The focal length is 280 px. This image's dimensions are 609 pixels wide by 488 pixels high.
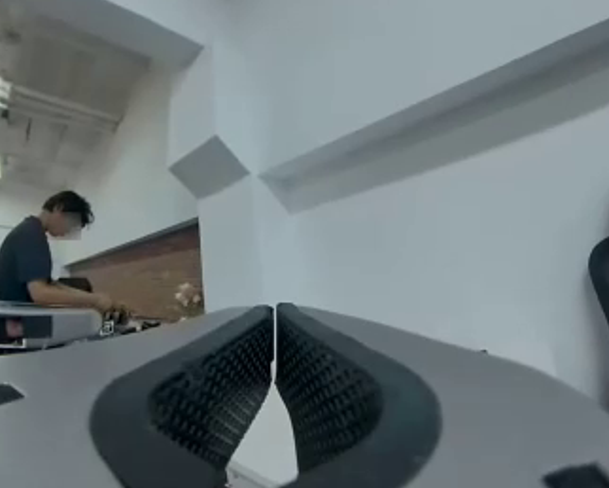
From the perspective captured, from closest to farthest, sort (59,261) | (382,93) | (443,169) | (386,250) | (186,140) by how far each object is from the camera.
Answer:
(382,93) < (443,169) < (386,250) < (186,140) < (59,261)

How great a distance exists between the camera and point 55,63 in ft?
6.102

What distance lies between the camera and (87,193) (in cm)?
331.8

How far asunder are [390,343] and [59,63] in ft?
11.630

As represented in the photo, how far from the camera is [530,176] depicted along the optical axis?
0.694m

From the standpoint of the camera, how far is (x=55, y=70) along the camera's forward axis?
1.950 m

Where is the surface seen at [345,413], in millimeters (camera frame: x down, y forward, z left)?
(49, 81, -12)

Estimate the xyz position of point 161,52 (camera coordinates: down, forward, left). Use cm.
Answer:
(-92.5, 109.1, 71.2)

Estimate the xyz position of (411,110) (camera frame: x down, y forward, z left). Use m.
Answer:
(-0.375, 0.759, -0.325)

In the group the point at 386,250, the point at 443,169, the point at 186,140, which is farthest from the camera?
the point at 186,140

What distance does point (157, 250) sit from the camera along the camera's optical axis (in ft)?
6.953

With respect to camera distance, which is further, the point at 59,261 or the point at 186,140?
the point at 59,261

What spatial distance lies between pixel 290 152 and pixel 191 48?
2.605 feet

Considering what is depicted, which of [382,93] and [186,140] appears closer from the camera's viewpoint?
[382,93]

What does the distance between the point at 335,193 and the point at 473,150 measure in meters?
0.511

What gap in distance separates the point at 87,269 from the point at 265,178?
3.818 metres

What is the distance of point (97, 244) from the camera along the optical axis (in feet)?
9.222

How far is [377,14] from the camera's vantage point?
0.750 metres

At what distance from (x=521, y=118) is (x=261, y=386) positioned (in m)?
0.956

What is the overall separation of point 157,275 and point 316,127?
180.8 centimetres

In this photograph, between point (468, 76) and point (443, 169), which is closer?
point (468, 76)

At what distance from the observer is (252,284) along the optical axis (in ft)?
3.635

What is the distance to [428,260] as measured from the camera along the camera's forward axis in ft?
2.939
